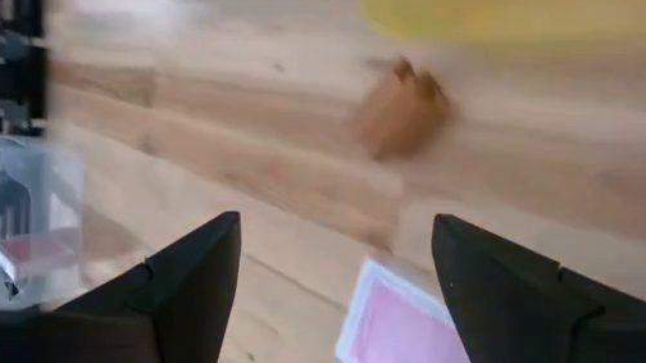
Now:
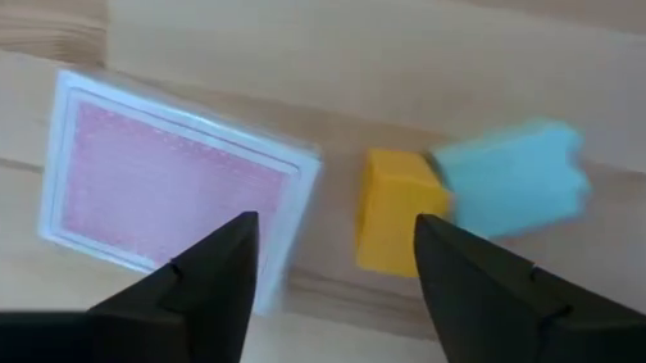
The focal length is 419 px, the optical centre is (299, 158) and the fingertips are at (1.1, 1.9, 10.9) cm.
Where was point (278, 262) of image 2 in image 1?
out of view
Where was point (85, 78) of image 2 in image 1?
[379, 265]
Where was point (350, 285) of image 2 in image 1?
out of view
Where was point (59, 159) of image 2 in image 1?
[357, 310]
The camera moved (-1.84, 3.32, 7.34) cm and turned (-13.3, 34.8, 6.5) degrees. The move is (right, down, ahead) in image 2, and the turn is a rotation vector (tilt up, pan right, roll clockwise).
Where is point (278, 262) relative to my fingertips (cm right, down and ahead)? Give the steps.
Match in image 1: out of view, so can't triangulate
Estimated depth: about 14.6 cm
Right of the camera = (x - centre x) * depth / focal length = (278 - 299) * 14.6 / 419 = -0.7 cm
Down from the camera = (y - centre y) * depth / focal length = (262 - 158) * 14.6 / 419 = 3.6 cm
From the fingertips = (right, down, depth) - fingertips = (-0.7, 3.6, 14.6) - (1.1, 1.9, 10.9) = (-1.8, 1.7, 3.7) cm
Would closing now pinch that exact spot? no
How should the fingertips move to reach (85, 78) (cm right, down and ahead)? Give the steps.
Match in image 1: (379, 265)
Lens distortion: small
Corrected for the turn = (379, 265) rotated by (13.3, -34.8, -6.5) degrees = (120, 172)
Parallax in y = 172 - 78 = 94 px
Pixels from centre = 172 - 158 = 14 px
Depth = (focal length * move down - pixels from centre * move ahead) / parallax = (419 * 3.32 - 14 * 7.34) / 94 = (1391.08 - 102.76) / 94 = 1288.32 / 94 = 13.7 cm
Right of the camera = (x - centre x) * depth / focal length = (85 - 299) * 13.7 / 419 = -7.0 cm
Down from the camera = (y - centre y) * depth / focal length = (78 - 158) * 13.7 / 419 = -2.6 cm
From the fingertips = (right, down, depth) - fingertips = (-7.0, -2.6, 13.7) - (1.1, 1.9, 10.9) = (-8.1, -4.5, 2.8) cm
Would closing now pinch that exact spot? no
